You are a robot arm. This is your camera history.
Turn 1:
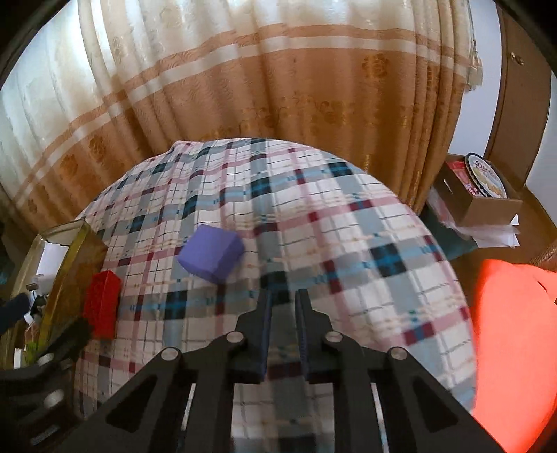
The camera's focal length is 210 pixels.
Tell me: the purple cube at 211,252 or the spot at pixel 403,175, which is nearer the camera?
the purple cube at 211,252
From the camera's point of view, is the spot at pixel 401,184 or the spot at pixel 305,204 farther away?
the spot at pixel 401,184
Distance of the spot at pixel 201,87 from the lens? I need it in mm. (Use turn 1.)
347 mm
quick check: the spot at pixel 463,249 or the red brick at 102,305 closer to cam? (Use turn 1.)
the red brick at 102,305
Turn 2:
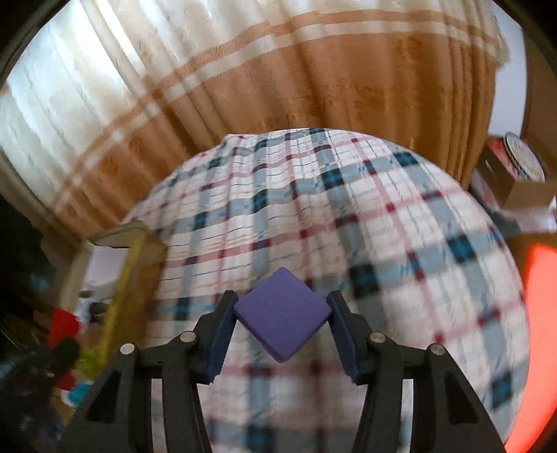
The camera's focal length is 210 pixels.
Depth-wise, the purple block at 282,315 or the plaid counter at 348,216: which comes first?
the purple block
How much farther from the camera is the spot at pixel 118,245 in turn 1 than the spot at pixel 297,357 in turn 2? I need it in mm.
74 mm
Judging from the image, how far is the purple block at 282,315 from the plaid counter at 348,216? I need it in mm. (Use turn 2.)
107 mm
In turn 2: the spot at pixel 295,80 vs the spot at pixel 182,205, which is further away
the spot at pixel 295,80
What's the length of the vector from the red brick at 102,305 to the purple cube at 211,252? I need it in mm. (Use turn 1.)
113 mm
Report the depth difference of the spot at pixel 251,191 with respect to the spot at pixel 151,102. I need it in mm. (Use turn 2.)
-129 mm
